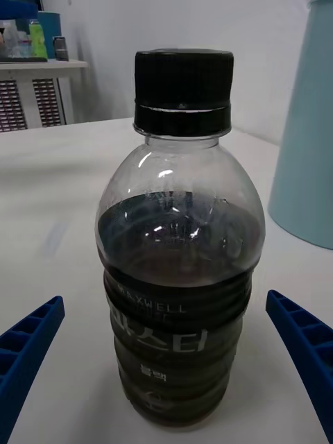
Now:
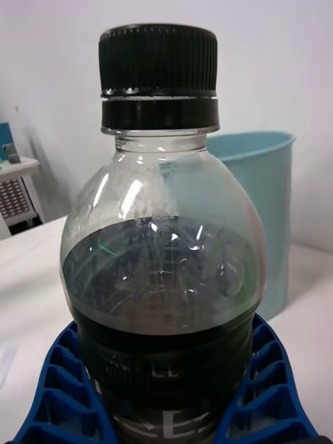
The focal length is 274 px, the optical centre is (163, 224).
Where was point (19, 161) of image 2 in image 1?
[66, 59]
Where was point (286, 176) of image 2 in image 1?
out of view
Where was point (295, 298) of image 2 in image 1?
out of view
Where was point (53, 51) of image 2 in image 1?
out of view
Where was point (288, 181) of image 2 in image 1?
out of view
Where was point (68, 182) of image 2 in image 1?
[113, 96]
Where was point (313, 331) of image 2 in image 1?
out of view
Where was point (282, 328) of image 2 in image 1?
out of view
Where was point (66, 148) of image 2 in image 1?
[121, 54]
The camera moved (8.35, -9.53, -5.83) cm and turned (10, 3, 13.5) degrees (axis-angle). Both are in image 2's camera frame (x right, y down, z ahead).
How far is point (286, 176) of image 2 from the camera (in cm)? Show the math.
Same point in image 1: out of view, so can't triangulate
Depth ≈ 28.7 cm
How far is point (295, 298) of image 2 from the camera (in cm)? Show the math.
Same point in image 1: out of view, so can't triangulate
Depth ≈ 37.9 cm
